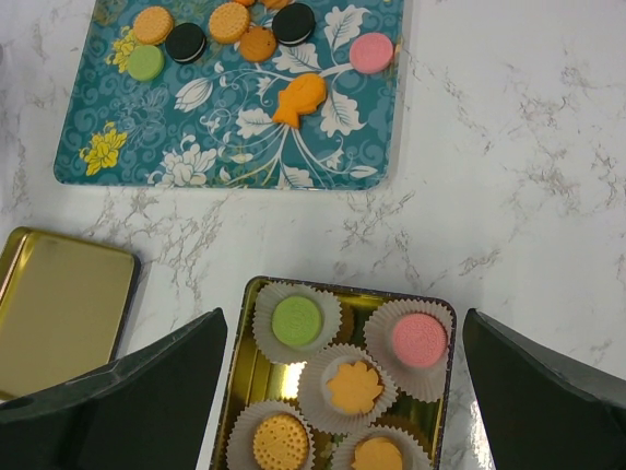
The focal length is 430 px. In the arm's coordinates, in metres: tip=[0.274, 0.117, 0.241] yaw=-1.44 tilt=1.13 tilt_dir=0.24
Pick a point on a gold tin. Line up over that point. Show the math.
Gold tin: at (67, 286)
Spot straight below the gripper: (403, 351)
Gap right in the picture ≈ -0.354 m
Gap up in the picture ≈ 0.074 m
Picture right, in the arm's axes = (cos(yaw), sin(yaw)) = (cos(-1.44), sin(-1.44)) = (0.130, -0.991)
Picture up, in the arm's axes = (-sin(yaw), cos(yaw)) = (0.991, 0.130)
Move = gap right × picture right + gap up × picture up = -0.354 × (0.130, -0.991) + 0.074 × (0.991, 0.130) = (0.027, 0.360) m
Goal = tip + move = (0.274, 0.117) + (0.027, 0.360) = (0.301, 0.477) m
Length of the move = √(0.027² + 0.360²) = 0.361 m
Lined up before moving (within 0.02 m)? 0.361 ≥ 0.02, so no
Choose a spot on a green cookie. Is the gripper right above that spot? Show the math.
Green cookie: at (297, 317)
Spot straight below the gripper: (403, 351)
Gap right in the picture ≈ -0.092 m
Gap up in the picture ≈ 0.031 m
Picture right, in the arm's axes = (cos(yaw), sin(yaw)) = (cos(-1.44), sin(-1.44)) = (0.130, -0.991)
Picture up, in the arm's axes = (-sin(yaw), cos(yaw)) = (0.991, 0.130)
Move = gap right × picture right + gap up × picture up = -0.092 × (0.130, -0.991) + 0.031 × (0.991, 0.130) = (0.019, 0.095) m
Goal = tip + move = (0.274, 0.117) + (0.019, 0.095) = (0.293, 0.212) m
Length of the move = √(0.019² + 0.095²) = 0.097 m
Lined up (within 0.02 m)? 0.097 ≥ 0.02, so no
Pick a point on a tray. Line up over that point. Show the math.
Tray: at (195, 126)
Spot straight below the gripper: (403, 351)
Gap right in the picture ≈ -0.214 m
Gap up in the picture ≈ 0.240 m
Picture right, in the arm's axes = (cos(yaw), sin(yaw)) = (cos(-1.44), sin(-1.44)) = (0.130, -0.991)
Picture up, in the arm's axes = (-sin(yaw), cos(yaw)) = (0.991, 0.130)
Move = gap right × picture right + gap up × picture up = -0.214 × (0.130, -0.991) + 0.240 × (0.991, 0.130) = (0.210, 0.243) m
Goal = tip + move = (0.274, 0.117) + (0.210, 0.243) = (0.484, 0.360) m
Length of the move = √(0.210² + 0.243²) = 0.321 m
Lined up before moving (within 0.02 m)? 0.321 ≥ 0.02, so no
